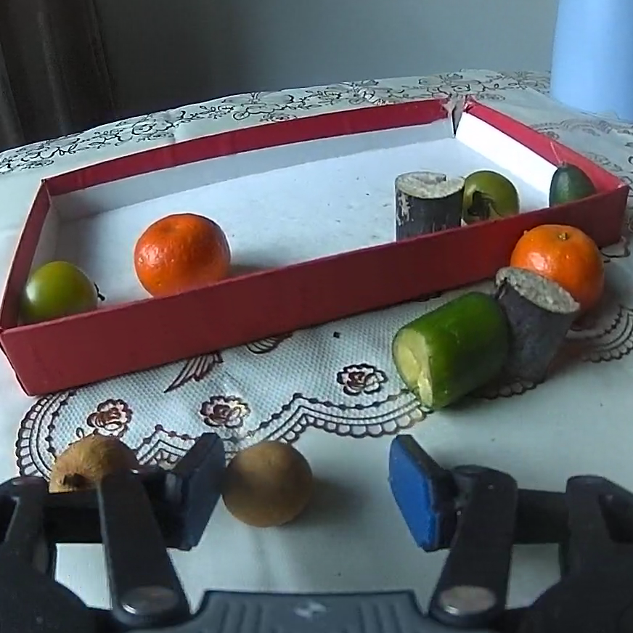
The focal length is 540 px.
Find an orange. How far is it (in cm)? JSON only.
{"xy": [181, 252], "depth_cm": 22.9}
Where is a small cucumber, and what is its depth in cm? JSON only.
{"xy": [452, 350], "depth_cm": 17.1}
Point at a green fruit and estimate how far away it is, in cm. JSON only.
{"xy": [56, 292], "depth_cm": 21.5}
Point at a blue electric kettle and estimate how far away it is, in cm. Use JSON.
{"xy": [617, 62], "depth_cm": 45.5}
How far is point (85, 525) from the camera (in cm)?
9.1
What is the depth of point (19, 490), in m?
0.09
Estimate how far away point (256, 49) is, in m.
1.08
